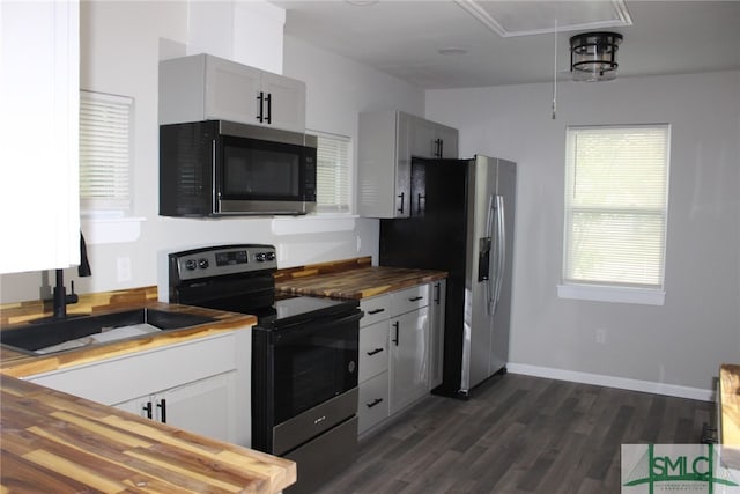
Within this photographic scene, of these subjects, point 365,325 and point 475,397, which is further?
point 475,397

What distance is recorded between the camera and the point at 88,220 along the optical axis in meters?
2.74

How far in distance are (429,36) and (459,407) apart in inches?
99.6

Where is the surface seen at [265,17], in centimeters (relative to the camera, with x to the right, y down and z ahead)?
(-54, -118, 326)

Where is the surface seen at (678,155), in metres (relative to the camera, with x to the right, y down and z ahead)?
(2.36, -0.70, 4.85)

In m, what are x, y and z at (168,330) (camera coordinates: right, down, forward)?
(-0.82, 0.34, 2.58)

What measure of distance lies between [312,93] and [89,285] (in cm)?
203

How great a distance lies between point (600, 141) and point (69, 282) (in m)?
4.17

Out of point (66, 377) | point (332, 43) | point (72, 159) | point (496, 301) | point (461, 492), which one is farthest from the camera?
point (496, 301)

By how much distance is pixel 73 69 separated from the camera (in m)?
1.07

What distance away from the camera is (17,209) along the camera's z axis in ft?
3.31

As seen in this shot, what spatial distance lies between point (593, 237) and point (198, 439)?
180 inches

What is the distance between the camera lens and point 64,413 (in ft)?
4.46

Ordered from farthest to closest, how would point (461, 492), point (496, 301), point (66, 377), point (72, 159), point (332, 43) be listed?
point (496, 301) > point (332, 43) > point (461, 492) > point (66, 377) > point (72, 159)

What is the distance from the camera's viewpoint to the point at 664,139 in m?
4.94

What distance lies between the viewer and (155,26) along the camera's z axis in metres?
2.98

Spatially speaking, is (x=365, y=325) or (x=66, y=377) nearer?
(x=66, y=377)

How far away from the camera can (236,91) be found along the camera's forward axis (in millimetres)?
3053

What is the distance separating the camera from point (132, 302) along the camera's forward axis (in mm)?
2932

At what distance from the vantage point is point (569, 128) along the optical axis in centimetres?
526

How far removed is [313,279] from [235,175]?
1.23 meters

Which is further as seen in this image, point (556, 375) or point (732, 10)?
point (556, 375)

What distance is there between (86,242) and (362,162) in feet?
7.84
